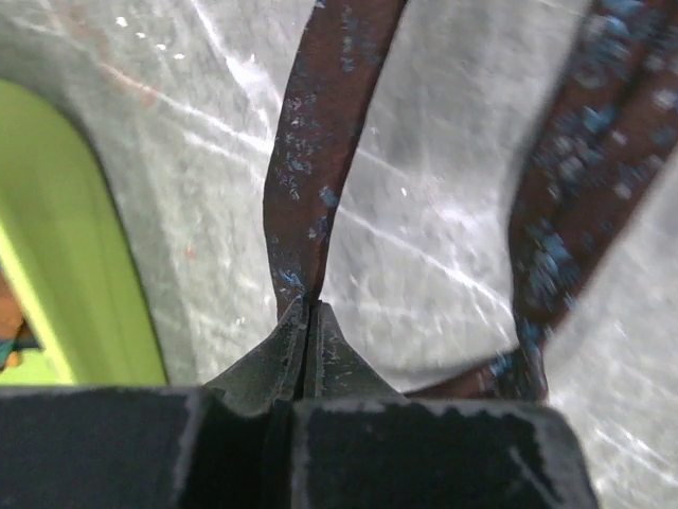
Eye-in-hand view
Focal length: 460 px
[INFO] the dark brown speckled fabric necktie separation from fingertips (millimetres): 136
